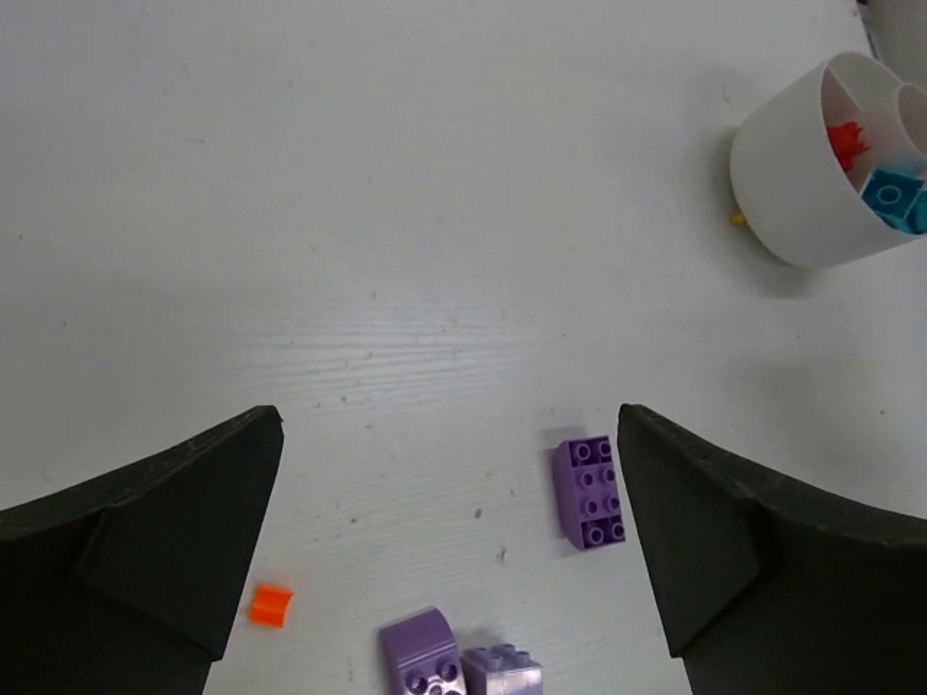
I need the distance from the fingertips to the purple lego at (584, 469).
A. 48 in
B. 8 in
C. 15 in
D. 26 in
B
Does the purple brick at (500, 669) appear on the left or right relative to the tool tip?
A. right
B. left
A
